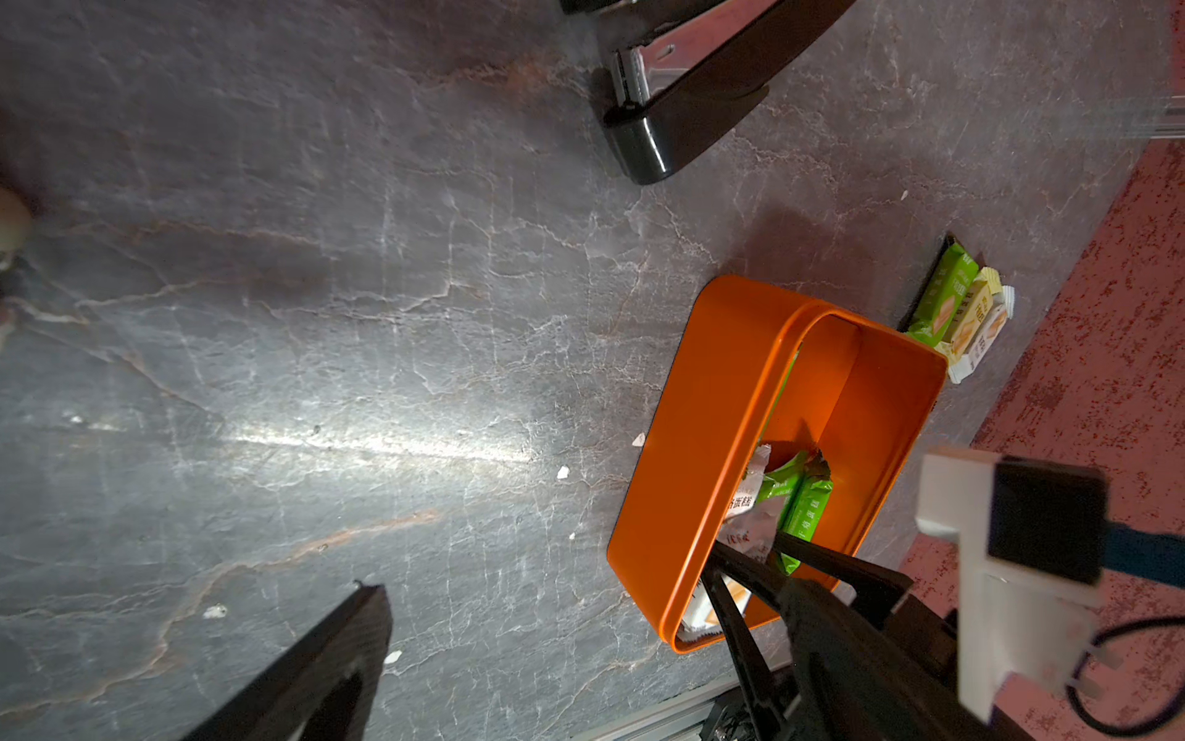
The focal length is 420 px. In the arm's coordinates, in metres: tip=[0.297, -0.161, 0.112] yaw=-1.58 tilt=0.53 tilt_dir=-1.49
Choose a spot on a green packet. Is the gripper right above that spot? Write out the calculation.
Green packet: pixel (956, 268)
Spot straight below the gripper: (466, 404)
Error right in the image ≈ 0.387 m
Error up in the image ≈ 0.017 m
Image right, in the arm's axes = (cos(yaw), sin(yaw)) = (cos(-1.58), sin(-1.58)) = (-0.009, -1.000)
Image up, in the arm's axes = (-sin(yaw), cos(yaw)) = (1.000, -0.009)
Move = error right × image right + error up × image up = 0.387 × (-0.009, -1.000) + 0.017 × (1.000, -0.009) = (0.014, -0.387) m
Target = tip + move = (0.297, -0.161) + (0.014, -0.387) = (0.311, -0.548) m
Distance to move = √(0.014² + (-0.387)²) = 0.387 m
Lined up (within 0.02 m)? 0.387 ≥ 0.02, so no
